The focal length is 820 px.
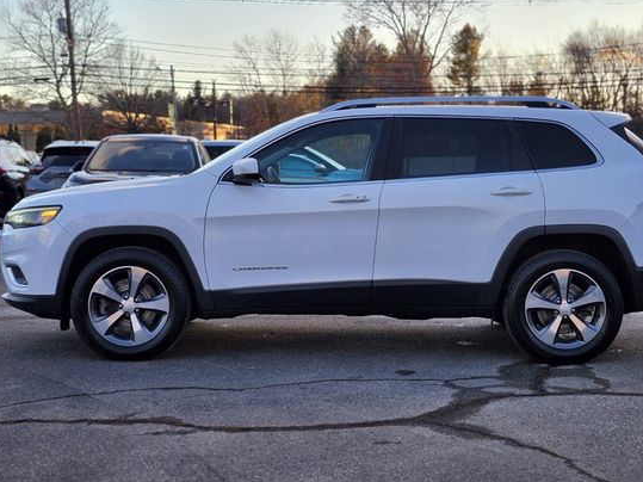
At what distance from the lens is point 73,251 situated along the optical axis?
578 centimetres

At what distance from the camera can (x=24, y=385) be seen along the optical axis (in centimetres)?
530

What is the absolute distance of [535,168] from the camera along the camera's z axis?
5.71m

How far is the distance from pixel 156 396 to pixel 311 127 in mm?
2163

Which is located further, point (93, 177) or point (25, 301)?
point (93, 177)

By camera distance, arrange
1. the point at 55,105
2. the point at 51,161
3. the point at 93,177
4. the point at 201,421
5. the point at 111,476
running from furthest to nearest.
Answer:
the point at 55,105
the point at 51,161
the point at 93,177
the point at 201,421
the point at 111,476

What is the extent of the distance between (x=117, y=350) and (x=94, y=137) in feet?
192

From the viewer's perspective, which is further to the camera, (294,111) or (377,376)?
(294,111)

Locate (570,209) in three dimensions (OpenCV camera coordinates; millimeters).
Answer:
(1725, -219, 5608)

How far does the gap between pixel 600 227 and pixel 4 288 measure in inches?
264

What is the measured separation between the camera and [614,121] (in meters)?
5.82

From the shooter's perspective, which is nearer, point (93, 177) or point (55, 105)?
point (93, 177)

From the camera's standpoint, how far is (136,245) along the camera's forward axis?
5869 mm

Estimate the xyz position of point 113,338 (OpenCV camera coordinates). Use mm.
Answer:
(-1473, 689, 5834)

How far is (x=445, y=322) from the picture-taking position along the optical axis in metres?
7.27

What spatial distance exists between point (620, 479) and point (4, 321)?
561 cm

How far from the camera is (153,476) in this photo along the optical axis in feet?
12.4

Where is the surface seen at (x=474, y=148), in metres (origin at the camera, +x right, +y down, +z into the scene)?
(1.09, -0.66, 5.78)

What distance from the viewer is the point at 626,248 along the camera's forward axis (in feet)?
18.5

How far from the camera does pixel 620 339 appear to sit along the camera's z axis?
6583 millimetres

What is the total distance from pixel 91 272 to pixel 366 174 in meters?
2.05

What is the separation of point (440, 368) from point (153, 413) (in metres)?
2.04

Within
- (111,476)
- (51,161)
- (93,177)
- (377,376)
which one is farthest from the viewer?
(51,161)
